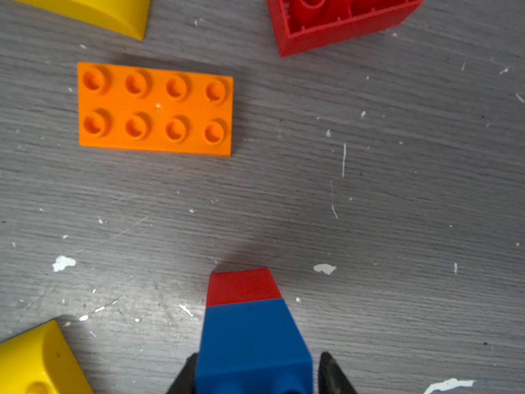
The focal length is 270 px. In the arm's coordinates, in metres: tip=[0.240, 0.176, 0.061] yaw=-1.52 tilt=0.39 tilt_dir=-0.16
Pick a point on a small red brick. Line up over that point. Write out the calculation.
Small red brick: pixel (242, 286)
Where the gripper would land: (267, 365)
Error right in the image ~ -0.010 m
Error up in the image ~ 0.020 m
Image right, in the arm's axes = (cos(yaw), sin(yaw)) = (cos(-1.52), sin(-1.52)) = (0.051, -0.999)
Image up, in the arm's axes = (-sin(yaw), cos(yaw)) = (0.999, 0.051)
Move = error right * image right + error up * image up = -0.010 * (0.051, -0.999) + 0.020 * (0.999, 0.051) = (0.019, 0.011) m
Goal = tip + move = (0.240, 0.176) + (0.019, 0.011) = (0.259, 0.187) m
Distance to move = sqrt(0.019**2 + 0.011**2) = 0.022 m
Lined up already (within 0.02 m)? 0.022 >= 0.02, so no
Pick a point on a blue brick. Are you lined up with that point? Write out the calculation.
Blue brick: pixel (249, 331)
Where the gripper would land: (267, 365)
Error right in the image ~ -0.007 m
Error up in the image ~ 0.019 m
Image right, in the arm's axes = (cos(yaw), sin(yaw)) = (cos(-1.52), sin(-1.52)) = (0.051, -0.999)
Image up, in the arm's axes = (-sin(yaw), cos(yaw)) = (0.999, 0.051)
Move = error right * image right + error up * image up = -0.007 * (0.051, -0.999) + 0.019 * (0.999, 0.051) = (0.019, 0.008) m
Goal = tip + move = (0.240, 0.176) + (0.019, 0.008) = (0.259, 0.184) m
Distance to move = sqrt(0.019**2 + 0.008**2) = 0.021 m
Lined up (within 0.02 m)? 0.021 >= 0.02, so no
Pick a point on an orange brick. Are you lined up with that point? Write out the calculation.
Orange brick: pixel (155, 109)
Where the gripper would land: (267, 365)
Error right in the image ~ -0.045 m
Error up in the image ~ 0.088 m
Image right, in the arm's axes = (cos(yaw), sin(yaw)) = (cos(-1.52), sin(-1.52)) = (0.051, -0.999)
Image up, in the arm's axes = (-sin(yaw), cos(yaw)) = (0.999, 0.051)
Move = error right * image right + error up * image up = -0.045 * (0.051, -0.999) + 0.088 * (0.999, 0.051) = (0.086, 0.049) m
Goal = tip + move = (0.240, 0.176) + (0.086, 0.049) = (0.326, 0.225) m
Distance to move = sqrt(0.086**2 + 0.049**2) = 0.099 m
Lined up (within 0.02 m)? 0.099 >= 0.02, so no
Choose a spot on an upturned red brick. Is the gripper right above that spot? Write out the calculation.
Upturned red brick: pixel (343, 7)
Where the gripper would land: (267, 365)
Error right in the image ~ 0.035 m
Error up in the image ~ 0.131 m
Image right, in the arm's axes = (cos(yaw), sin(yaw)) = (cos(-1.52), sin(-1.52)) = (0.051, -0.999)
Image up, in the arm's axes = (-sin(yaw), cos(yaw)) = (0.999, 0.051)
Move = error right * image right + error up * image up = 0.035 * (0.051, -0.999) + 0.131 * (0.999, 0.051) = (0.133, -0.028) m
Goal = tip + move = (0.240, 0.176) + (0.133, -0.028) = (0.373, 0.148) m
Distance to move = sqrt(0.133**2 + (-0.028)**2) = 0.136 m
Lined up (within 0.02 m)? 0.136 >= 0.02, so no
